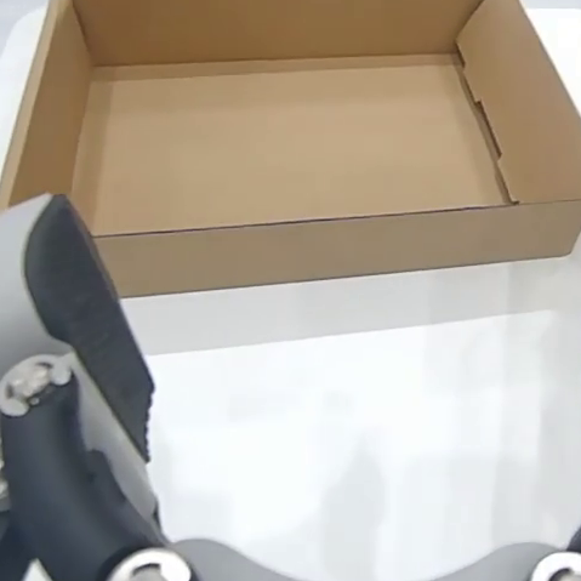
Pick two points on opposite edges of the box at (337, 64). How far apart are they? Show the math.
Real size ≈ 34.0 cm
Endpoints: (34, 64), (551, 64)
Size in pixels = 551 − 34 = 517 px
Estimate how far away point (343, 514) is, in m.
0.282
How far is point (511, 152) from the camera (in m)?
0.417
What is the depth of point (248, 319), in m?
0.343
